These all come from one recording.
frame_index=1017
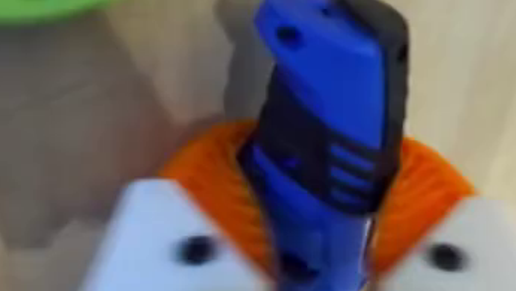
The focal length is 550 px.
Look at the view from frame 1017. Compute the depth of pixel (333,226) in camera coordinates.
16.7 cm
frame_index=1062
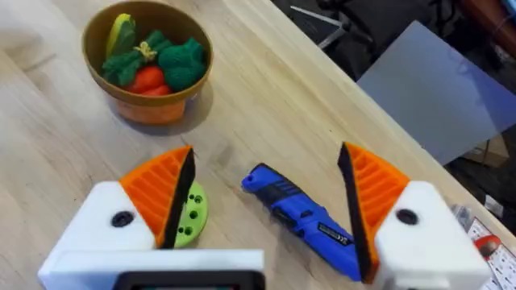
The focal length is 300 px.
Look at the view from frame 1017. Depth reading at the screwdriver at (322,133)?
15.5 cm
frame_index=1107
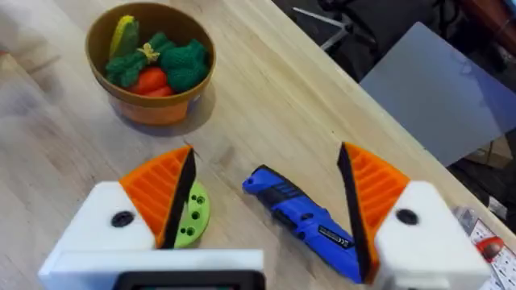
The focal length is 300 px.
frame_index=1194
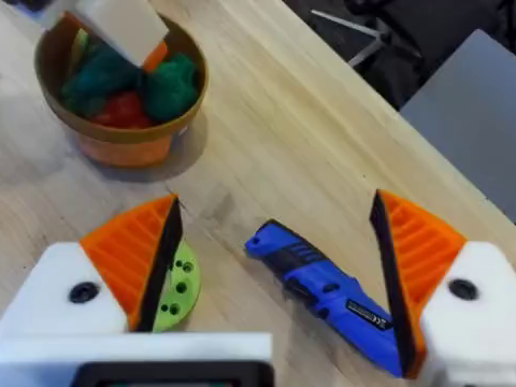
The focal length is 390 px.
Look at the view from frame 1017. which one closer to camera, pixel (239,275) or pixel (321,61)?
Pixel (239,275)
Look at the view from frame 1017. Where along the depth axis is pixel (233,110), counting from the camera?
18.3 cm
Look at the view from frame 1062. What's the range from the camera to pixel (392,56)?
122.8 cm
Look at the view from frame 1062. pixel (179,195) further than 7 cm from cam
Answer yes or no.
Yes
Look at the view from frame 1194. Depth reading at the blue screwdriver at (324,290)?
36.5 cm
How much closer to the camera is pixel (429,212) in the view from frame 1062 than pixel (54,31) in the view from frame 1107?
30.6 cm
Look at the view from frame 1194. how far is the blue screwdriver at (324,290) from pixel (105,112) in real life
25.3 cm
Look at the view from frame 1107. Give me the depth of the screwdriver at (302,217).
36.5 cm
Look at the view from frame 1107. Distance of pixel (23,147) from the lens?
34.9 cm
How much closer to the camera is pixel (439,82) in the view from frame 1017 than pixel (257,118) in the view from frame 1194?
23.3 cm
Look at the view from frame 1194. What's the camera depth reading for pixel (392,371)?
36.1 cm
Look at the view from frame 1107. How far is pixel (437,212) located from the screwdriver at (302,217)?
25.7 cm
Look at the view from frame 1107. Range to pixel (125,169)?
37.1 cm
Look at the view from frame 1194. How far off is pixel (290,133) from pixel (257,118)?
4.5 cm
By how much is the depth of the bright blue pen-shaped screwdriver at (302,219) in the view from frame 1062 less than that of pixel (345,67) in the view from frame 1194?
18.8 cm
